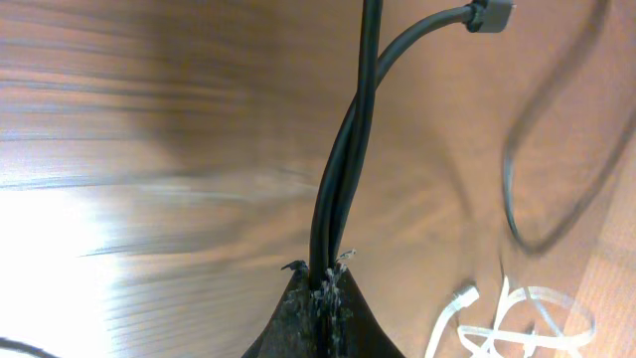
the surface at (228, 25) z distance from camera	136 millimeters
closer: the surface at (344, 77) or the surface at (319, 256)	The surface at (319, 256)
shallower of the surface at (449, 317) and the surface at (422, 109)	The surface at (422, 109)
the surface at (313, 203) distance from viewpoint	183 millimeters
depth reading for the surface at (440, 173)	233 millimeters
